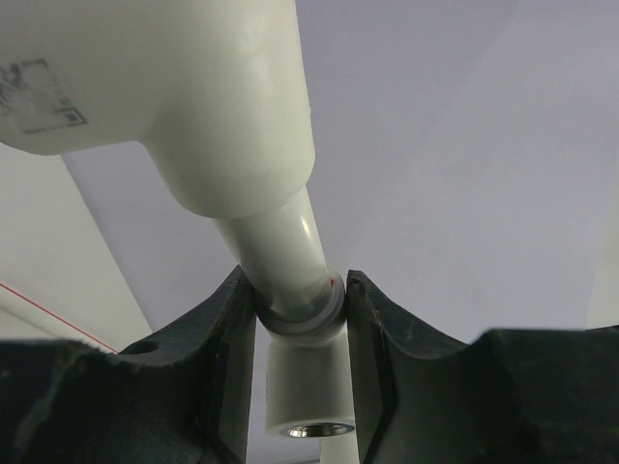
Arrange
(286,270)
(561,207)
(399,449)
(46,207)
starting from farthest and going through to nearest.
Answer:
1. (561,207)
2. (46,207)
3. (286,270)
4. (399,449)

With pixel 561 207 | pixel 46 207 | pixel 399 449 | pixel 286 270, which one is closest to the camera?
pixel 399 449

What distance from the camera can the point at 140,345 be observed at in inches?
3.00

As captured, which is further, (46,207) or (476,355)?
(46,207)

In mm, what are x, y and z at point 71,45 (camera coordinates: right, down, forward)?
(-39, -30, 61)

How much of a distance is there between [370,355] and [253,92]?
6.1 centimetres

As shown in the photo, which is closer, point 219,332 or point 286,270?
point 219,332

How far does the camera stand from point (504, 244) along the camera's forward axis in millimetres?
730

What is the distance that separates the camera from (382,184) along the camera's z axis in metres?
0.657

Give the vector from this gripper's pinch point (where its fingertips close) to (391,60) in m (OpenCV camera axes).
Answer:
(0.124, -0.277, 0.413)

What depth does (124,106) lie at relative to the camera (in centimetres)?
6.8

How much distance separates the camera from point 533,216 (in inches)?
27.73

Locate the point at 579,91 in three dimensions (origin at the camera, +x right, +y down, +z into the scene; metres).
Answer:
(0.431, -0.229, 0.601)

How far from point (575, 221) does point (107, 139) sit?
842 mm

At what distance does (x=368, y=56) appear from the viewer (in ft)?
1.831

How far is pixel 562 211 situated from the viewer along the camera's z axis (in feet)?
2.310

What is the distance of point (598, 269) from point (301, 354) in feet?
2.853

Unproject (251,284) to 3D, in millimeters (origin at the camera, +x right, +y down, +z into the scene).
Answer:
(-19, 17, 125)

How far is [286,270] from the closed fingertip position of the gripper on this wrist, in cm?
3.8

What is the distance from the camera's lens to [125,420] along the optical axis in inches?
1.83

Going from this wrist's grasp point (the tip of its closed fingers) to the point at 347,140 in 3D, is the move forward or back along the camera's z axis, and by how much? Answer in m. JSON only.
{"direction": "forward", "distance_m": 0.468}

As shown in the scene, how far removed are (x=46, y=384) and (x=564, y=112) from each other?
0.761 metres

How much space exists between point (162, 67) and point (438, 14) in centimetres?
59.1

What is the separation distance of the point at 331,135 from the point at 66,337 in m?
0.485

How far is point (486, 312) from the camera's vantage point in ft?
2.658

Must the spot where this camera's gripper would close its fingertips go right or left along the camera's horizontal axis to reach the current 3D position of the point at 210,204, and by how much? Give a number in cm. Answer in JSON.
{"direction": "left", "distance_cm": 1.9}

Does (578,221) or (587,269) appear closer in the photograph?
(578,221)
